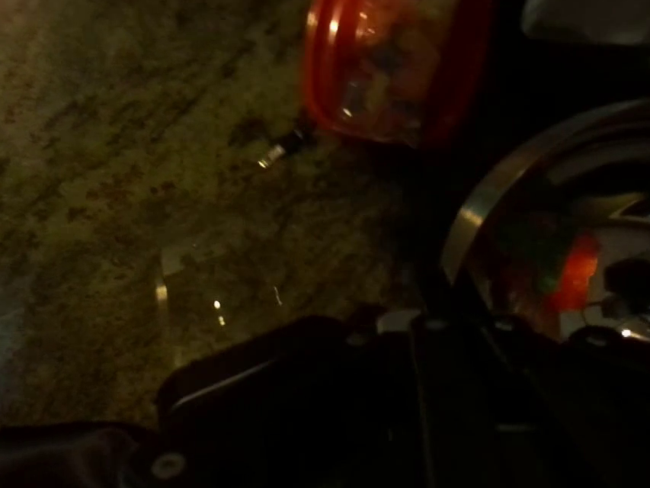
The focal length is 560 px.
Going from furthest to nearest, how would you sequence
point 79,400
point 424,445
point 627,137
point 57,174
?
point 79,400 → point 57,174 → point 627,137 → point 424,445

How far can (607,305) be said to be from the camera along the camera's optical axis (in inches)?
7.20

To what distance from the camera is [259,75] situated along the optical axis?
1.468 feet

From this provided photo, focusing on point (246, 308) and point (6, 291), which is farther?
point (246, 308)

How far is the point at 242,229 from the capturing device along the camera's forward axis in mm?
500

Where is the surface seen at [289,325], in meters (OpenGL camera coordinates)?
(-0.035, -0.080, -0.554)

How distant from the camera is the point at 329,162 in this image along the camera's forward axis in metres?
0.496

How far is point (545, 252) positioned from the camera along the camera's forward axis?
0.185 meters

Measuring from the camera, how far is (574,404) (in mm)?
92

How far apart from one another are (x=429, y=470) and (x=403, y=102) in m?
0.414

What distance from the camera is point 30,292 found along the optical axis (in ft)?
1.534

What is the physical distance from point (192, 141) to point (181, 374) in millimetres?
224

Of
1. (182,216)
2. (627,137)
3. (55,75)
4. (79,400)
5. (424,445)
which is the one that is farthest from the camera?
(79,400)

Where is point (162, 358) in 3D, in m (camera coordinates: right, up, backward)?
(-0.154, -0.109, -0.531)

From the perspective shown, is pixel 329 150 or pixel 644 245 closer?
pixel 644 245

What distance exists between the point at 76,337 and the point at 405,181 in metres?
0.329

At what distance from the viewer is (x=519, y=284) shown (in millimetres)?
184

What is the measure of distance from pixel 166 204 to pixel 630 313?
37.5 cm

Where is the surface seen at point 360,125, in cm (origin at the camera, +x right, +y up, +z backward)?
(2.9, 9.8, -46.1)

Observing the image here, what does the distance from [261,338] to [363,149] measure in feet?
0.676

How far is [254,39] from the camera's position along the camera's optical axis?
1.426ft

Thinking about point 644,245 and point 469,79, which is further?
point 469,79

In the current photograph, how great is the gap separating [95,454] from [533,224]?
0.486 m
